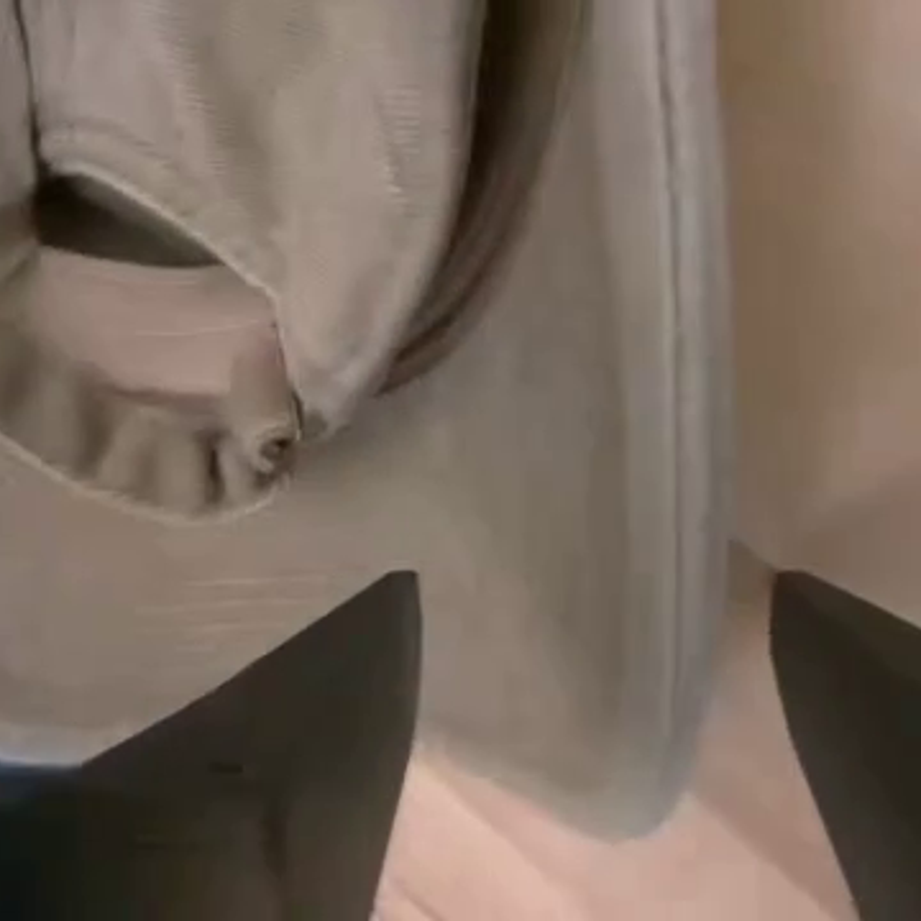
How far ahead of the fingertips, in the direction they point, is the stitched brim at column 24, row 615? Answer: 3.3 cm.
from the fingertips, is the hat at column 221, row 308 under 3 cm away Answer: Nope.
am I lined up on the stitched brim at column 24, row 615 to within 4 cm Answer: Nope.
